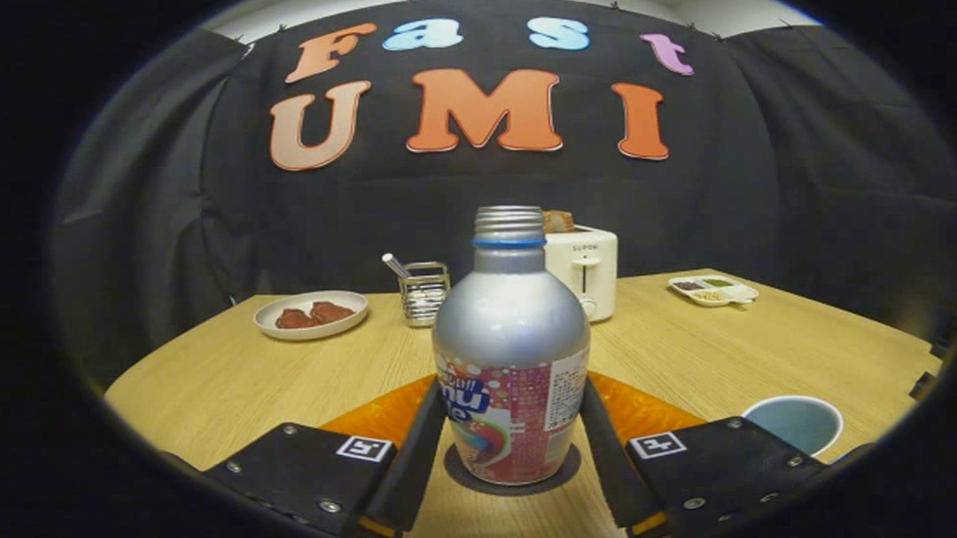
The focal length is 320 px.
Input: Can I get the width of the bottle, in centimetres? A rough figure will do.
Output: 6
